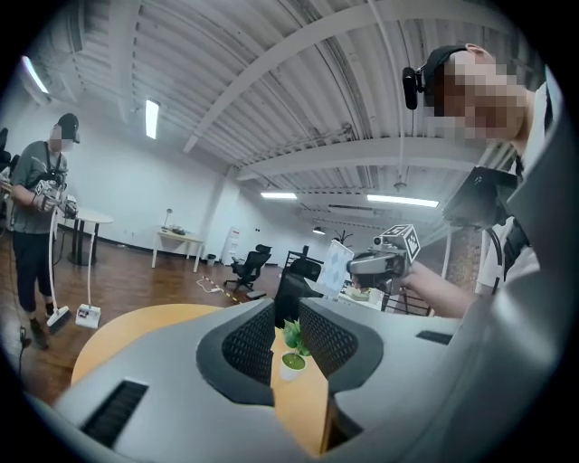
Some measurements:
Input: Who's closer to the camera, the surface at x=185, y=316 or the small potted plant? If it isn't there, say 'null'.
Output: small potted plant
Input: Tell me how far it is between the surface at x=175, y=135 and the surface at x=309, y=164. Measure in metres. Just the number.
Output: 3.38
